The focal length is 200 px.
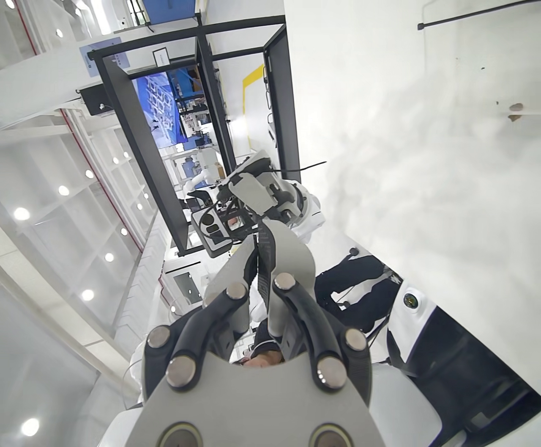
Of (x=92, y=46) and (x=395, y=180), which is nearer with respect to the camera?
(x=395, y=180)

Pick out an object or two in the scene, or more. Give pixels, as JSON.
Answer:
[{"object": "zip tie", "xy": [314, 164]}]

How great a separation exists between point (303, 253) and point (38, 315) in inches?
145.89

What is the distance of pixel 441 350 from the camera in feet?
1.69

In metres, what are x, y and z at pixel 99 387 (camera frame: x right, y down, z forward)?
(-2.273, 2.329, 2.749)

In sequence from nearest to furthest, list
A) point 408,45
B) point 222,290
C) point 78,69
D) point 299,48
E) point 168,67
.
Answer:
point 222,290 → point 408,45 → point 299,48 → point 168,67 → point 78,69

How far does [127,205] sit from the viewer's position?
4.28 meters

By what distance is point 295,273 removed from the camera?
3.53 inches

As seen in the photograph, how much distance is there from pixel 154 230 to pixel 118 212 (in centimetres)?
86.7

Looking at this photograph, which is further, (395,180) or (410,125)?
(395,180)

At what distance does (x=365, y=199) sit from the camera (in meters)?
0.35

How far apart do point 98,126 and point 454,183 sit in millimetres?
5278

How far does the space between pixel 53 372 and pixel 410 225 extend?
3817 millimetres

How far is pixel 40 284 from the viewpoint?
223.9 centimetres

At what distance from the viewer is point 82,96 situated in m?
2.64

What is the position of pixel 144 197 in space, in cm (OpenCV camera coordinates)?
(-292.4, -65.1, 512.8)

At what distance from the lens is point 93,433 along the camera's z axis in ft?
7.67

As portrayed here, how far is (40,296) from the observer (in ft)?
7.46
